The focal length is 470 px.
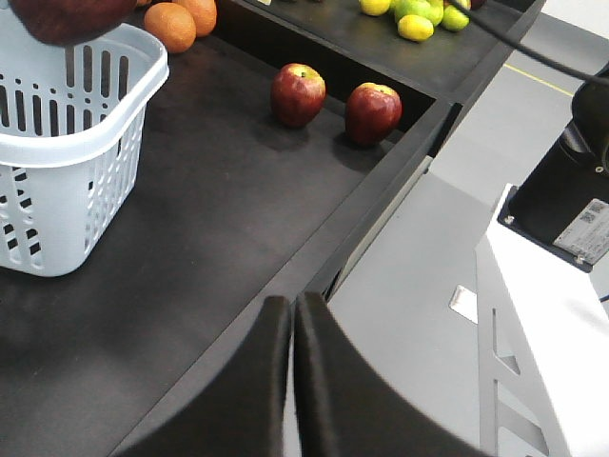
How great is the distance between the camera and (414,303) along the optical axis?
1.509m

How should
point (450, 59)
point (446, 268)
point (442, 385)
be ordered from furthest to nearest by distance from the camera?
point (446, 268), point (442, 385), point (450, 59)

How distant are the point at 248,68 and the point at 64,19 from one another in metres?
0.455

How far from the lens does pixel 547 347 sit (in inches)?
13.87

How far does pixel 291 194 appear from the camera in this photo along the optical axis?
56.3 cm

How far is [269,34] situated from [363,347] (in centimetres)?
92.5

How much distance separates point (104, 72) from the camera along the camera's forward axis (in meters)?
0.448

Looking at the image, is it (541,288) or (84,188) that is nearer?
(84,188)

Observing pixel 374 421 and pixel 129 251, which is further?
pixel 129 251

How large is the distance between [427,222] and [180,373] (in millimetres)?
1557

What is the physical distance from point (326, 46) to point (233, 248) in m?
0.426

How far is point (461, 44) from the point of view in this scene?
115.3 cm

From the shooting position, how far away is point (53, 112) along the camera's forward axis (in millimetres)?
481

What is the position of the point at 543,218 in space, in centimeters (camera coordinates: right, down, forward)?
(22.5, 0.9, 43.8)

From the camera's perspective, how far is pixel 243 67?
785 mm

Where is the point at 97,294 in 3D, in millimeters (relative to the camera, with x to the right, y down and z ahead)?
(-171, 72, 396)

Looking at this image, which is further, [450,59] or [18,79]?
[450,59]

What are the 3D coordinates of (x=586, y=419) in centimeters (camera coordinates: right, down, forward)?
(19.3, 14.2, 31.8)

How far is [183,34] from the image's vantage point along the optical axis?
0.712m

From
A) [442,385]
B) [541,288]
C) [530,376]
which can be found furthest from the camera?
[442,385]

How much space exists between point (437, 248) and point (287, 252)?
132.2 centimetres

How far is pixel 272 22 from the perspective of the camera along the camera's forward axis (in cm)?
77.7

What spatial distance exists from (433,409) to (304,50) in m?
0.973
